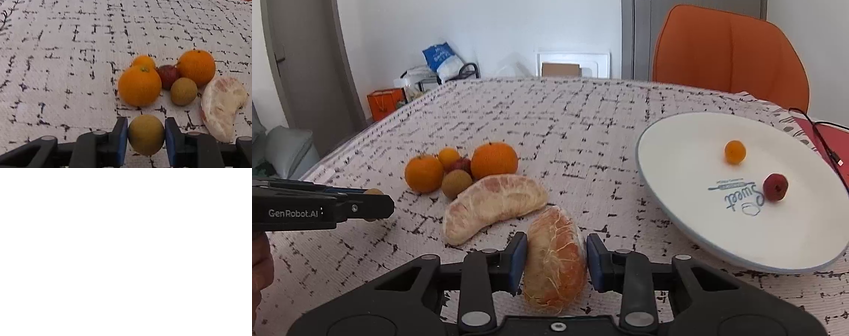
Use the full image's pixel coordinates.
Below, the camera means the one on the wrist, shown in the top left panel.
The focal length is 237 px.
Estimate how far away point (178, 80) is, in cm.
22.5
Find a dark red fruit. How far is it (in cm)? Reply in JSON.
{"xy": [168, 76], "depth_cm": 23.2}
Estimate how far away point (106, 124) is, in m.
0.19
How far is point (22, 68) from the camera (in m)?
0.22
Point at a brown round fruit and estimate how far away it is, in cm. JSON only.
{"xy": [184, 91], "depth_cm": 21.9}
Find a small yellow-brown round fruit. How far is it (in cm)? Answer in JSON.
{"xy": [146, 134], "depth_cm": 12.8}
